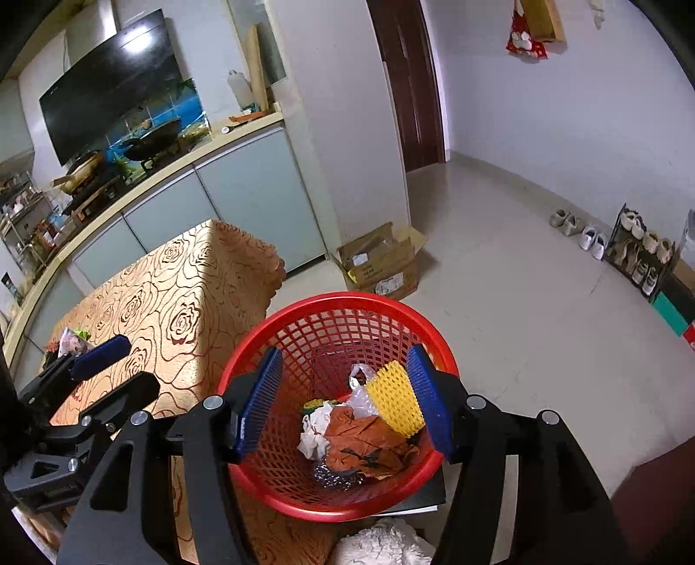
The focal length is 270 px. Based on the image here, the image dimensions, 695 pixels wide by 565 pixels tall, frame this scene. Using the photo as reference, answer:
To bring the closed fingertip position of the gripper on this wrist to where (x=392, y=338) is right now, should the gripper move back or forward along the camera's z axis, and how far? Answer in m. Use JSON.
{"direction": "forward", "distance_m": 0.129}

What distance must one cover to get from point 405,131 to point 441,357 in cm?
199.5

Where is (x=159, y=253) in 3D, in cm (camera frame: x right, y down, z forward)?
(-37.7, -6.5, 44.4)

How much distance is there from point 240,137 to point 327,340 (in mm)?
904

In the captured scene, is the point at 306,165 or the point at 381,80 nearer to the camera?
the point at 381,80

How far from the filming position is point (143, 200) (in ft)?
2.55

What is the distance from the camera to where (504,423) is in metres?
0.06

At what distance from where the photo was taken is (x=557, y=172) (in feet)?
3.78

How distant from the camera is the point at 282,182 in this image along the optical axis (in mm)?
1020

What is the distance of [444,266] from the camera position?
1166mm

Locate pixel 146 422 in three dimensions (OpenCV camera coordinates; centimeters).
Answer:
(-6.2, 4.3, 5.8)

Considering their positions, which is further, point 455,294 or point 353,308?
point 455,294

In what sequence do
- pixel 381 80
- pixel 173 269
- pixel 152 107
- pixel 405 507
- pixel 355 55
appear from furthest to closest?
pixel 152 107 > pixel 381 80 > pixel 355 55 > pixel 173 269 > pixel 405 507

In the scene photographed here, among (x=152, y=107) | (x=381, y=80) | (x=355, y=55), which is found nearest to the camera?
(x=355, y=55)

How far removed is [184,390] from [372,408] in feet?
0.63

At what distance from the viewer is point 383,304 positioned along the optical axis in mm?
240

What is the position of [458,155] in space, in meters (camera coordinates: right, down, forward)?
(0.941, -1.084, 1.908)

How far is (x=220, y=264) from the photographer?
1.365 ft

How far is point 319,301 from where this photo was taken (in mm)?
262

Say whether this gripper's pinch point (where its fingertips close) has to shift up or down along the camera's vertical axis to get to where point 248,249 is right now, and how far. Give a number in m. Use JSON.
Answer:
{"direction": "up", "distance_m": 0.117}

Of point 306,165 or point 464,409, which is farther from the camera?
point 306,165

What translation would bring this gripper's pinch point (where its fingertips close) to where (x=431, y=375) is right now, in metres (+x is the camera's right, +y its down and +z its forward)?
(0.031, -0.003, -0.038)

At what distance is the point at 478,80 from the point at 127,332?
7.030 ft

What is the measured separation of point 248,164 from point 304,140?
10.55 inches

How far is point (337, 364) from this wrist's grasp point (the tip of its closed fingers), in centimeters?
18.7

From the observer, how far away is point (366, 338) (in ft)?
0.93

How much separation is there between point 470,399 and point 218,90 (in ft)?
5.33
